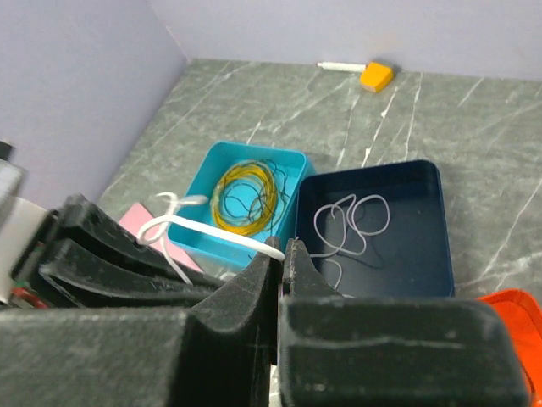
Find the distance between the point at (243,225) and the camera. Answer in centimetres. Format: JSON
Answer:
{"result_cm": 58.2}
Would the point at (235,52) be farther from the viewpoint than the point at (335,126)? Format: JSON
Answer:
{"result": true}
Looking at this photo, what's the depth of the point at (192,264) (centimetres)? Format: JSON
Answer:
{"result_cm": 59.4}
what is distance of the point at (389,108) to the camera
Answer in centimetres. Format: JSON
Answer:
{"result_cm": 57.1}
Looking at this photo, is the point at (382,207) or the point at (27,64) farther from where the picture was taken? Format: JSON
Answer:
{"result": "point at (27,64)"}
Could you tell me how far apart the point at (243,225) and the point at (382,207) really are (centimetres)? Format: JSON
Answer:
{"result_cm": 21.5}
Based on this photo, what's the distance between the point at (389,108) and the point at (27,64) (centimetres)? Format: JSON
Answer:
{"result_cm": 60.6}
